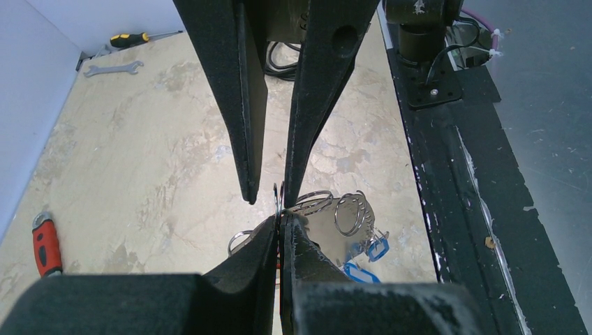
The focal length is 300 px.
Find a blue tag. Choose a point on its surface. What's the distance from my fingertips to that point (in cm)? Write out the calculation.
Where the fingertips would meet: pixel (284, 219), depth ≈ 14.8 cm
Blue tag: pixel (379, 248), depth ≈ 35.1 cm
Ahead = object depth - fingertip depth = 35.1 - 14.8 = 20.3 cm
Right of the fingertips ≈ 10.0 cm
Down from the fingertips ≈ 6.7 cm
Distance = √(ahead² + right² + down²) = √(20.3² + 10.0² + 6.7²) = 23.6 cm
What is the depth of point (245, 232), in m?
0.393
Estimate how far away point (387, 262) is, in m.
0.342
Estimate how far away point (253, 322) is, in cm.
5.7
